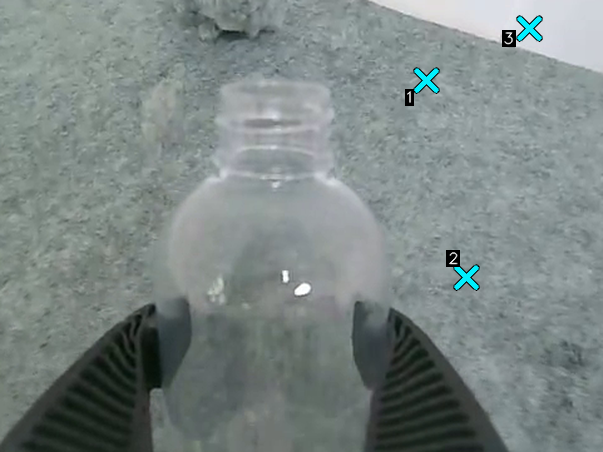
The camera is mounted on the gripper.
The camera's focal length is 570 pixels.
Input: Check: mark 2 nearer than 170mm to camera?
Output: no
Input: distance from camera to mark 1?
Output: Somewhere near 280mm.
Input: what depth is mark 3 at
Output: The camera is 300mm from mark 3.
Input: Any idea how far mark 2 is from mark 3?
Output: Roughly 155mm.
